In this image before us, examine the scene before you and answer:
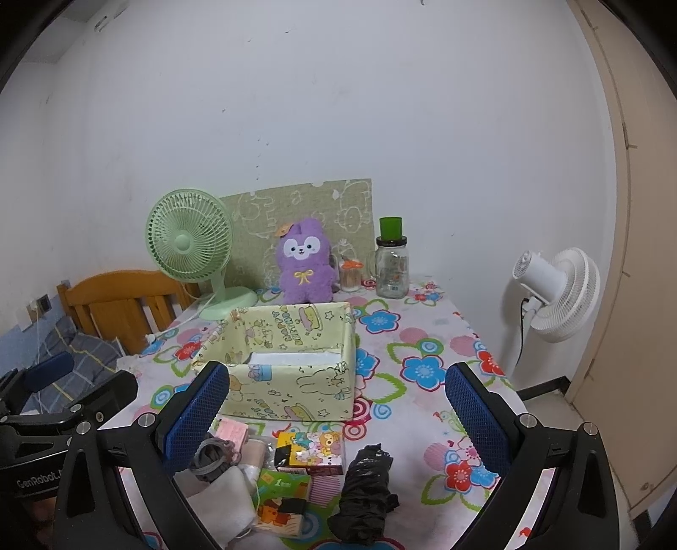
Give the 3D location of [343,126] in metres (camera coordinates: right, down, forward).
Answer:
(0.019, -0.419, 0.575)

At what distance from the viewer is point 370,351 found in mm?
429

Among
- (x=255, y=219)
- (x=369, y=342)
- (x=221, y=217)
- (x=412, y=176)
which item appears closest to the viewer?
(x=369, y=342)

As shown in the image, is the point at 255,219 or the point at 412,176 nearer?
the point at 412,176

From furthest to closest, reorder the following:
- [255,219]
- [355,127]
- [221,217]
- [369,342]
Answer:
[255,219] > [355,127] > [221,217] > [369,342]

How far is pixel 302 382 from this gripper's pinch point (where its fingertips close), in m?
0.15

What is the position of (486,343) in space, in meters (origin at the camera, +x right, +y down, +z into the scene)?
(0.540, 0.194, 0.815)

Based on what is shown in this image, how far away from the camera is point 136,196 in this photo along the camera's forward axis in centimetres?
63.2

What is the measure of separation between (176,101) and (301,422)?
2.909 ft

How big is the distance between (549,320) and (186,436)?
778 millimetres

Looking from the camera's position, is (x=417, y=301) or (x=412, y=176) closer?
(x=417, y=301)

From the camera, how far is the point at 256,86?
0.52 metres

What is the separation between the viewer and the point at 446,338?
0.44 meters

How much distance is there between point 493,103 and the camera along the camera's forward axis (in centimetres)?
51.0

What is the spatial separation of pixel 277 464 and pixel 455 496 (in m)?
0.19

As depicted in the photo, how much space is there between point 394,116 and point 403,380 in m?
0.62

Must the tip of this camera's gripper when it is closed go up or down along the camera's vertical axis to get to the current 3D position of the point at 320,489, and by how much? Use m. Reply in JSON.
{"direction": "down", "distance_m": 0.170}

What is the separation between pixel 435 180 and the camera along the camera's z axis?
0.62m

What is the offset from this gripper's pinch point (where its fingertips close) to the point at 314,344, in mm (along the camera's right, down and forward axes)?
(-37, 52, 285)

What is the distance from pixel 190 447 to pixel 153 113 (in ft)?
3.06

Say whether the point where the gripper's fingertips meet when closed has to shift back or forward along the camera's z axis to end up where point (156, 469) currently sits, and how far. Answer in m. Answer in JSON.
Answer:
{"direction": "back", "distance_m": 0.088}

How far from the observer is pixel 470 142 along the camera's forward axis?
0.57 metres

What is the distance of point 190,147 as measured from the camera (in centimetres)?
58.5

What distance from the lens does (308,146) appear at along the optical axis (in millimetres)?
598

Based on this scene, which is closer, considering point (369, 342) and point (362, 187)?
point (369, 342)

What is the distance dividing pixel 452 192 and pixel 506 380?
51.8 centimetres

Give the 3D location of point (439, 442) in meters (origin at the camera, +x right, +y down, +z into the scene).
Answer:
(0.119, 0.176, 0.246)
